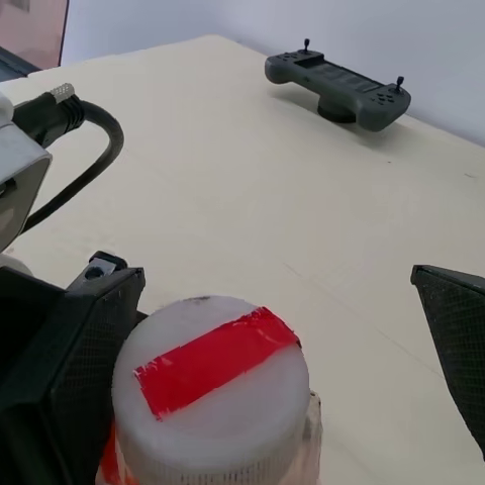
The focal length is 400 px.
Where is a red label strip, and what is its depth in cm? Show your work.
Position in the image: (200, 366)
Endpoints: (203, 335), (227, 381)
Size in the image = √((227 − 203)² + (381 − 335)²) = 52 px
True size ≈ 1.1 cm
Distance from the camera = focal length × true size ÷ size in the image = 400 × 1.1 ÷ 52 = 8.5 cm
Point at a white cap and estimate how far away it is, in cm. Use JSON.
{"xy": [234, 437], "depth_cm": 7.2}
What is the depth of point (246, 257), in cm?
35.2
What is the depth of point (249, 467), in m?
0.07
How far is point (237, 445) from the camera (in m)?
0.07
